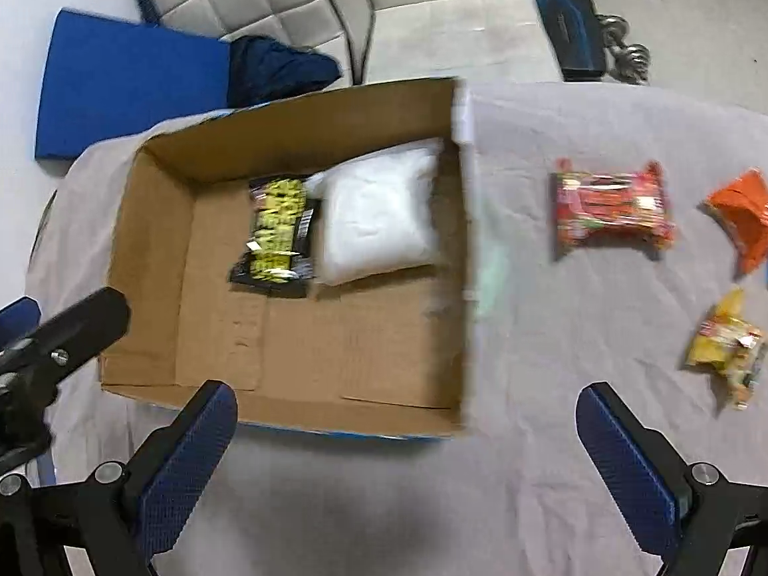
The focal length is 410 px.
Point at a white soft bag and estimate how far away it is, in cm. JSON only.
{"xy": [376, 217], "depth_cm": 31.4}
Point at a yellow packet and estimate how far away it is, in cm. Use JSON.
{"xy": [727, 343], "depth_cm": 25.6}
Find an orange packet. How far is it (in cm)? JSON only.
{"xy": [748, 217], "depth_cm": 27.7}
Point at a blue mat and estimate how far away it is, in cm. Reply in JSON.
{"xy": [122, 80], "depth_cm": 57.5}
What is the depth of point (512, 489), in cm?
29.1
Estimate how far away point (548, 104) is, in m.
0.36
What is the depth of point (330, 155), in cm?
38.6
